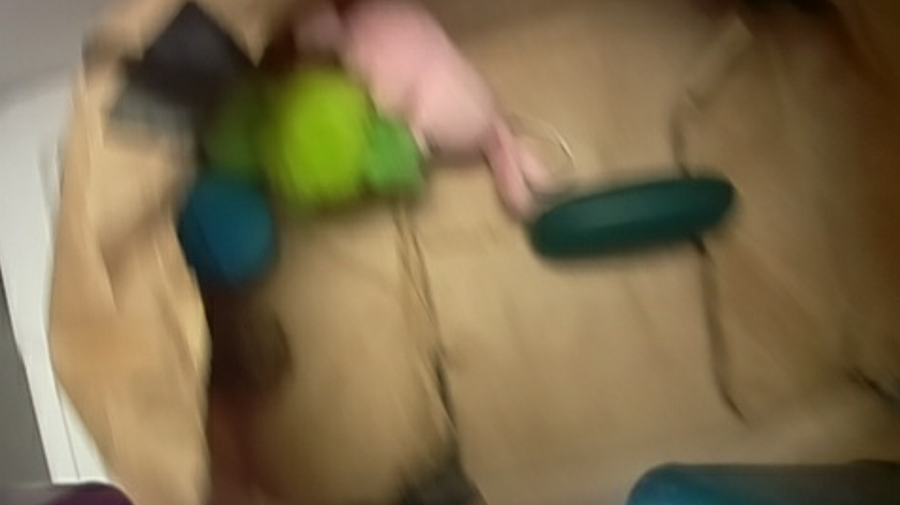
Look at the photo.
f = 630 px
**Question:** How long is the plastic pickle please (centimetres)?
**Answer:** 6.9 centimetres

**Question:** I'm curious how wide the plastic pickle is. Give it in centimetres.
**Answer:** 2.3 centimetres

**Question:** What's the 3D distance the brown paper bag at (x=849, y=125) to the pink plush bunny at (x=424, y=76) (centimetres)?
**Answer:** 15.9 centimetres

